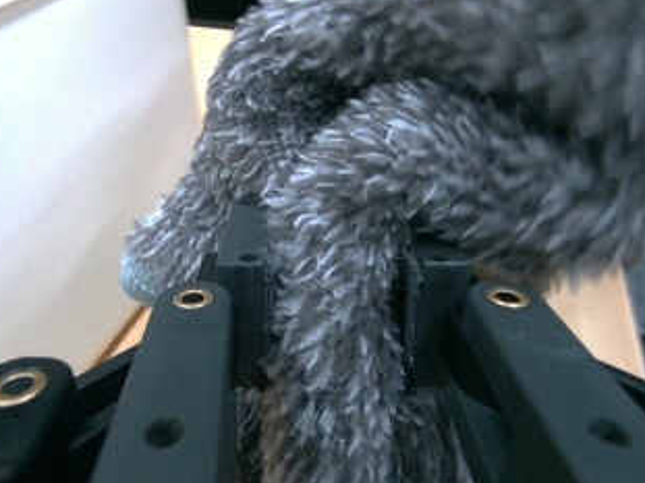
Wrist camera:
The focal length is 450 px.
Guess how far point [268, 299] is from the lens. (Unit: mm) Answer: Estimated at 80mm.
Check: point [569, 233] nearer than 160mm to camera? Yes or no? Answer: Yes.
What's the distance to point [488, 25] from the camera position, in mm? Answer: That's 75mm.
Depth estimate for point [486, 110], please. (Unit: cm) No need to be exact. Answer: Somewhere near 8cm.
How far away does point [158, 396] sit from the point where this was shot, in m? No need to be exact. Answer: About 0.05m from the camera.
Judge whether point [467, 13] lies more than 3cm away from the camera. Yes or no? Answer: Yes.
